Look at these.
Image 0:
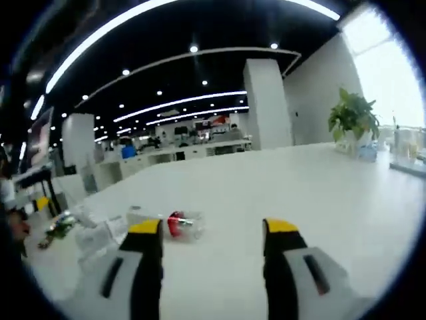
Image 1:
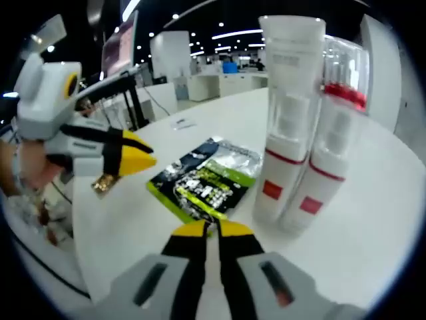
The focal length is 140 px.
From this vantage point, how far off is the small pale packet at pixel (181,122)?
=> 0.37 meters.
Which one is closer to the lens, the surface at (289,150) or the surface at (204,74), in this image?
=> The surface at (289,150).
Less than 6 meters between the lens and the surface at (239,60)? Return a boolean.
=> True
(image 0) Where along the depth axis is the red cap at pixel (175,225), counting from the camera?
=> 0.20 meters.
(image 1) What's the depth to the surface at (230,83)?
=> 2.41 meters.
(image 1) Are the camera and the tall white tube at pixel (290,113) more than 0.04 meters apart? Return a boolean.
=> True
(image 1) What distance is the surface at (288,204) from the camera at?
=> 0.10 meters.
